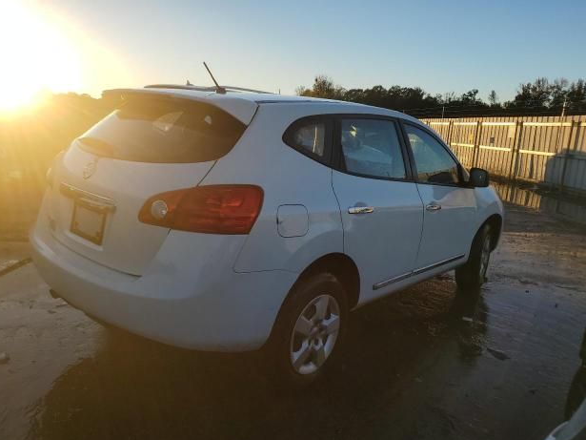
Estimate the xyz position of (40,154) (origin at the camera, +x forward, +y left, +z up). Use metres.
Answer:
(9.47, 4.88, 1.27)

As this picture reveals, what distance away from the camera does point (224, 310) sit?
2.35m

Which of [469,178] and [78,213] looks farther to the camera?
[469,178]

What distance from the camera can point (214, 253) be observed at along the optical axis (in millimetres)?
2291

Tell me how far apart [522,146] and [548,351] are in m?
15.0

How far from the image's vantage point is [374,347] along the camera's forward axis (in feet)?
11.9

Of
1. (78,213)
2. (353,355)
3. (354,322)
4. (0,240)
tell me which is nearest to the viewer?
(78,213)

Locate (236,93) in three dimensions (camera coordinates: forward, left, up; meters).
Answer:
(3.12, 0.36, 0.81)

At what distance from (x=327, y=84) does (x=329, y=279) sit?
216 feet

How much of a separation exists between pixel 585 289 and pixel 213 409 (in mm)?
4572

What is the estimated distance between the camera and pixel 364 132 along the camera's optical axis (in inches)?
134

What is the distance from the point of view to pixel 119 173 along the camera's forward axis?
8.45 ft

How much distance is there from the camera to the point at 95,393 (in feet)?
9.23

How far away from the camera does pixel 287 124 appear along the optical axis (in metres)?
2.74

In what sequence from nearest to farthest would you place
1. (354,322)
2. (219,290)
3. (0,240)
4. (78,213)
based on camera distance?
(219,290) → (78,213) → (354,322) → (0,240)

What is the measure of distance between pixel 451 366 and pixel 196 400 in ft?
5.84

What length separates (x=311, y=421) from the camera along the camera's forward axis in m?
2.69

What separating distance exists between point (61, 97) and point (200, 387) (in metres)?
8.96

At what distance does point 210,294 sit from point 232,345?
1.06 feet

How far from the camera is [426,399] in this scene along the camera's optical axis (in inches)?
117

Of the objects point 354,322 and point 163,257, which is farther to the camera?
point 354,322

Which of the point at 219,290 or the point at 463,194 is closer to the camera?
the point at 219,290

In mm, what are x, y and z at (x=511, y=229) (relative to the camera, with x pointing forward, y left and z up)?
(8793, -3945, -173)
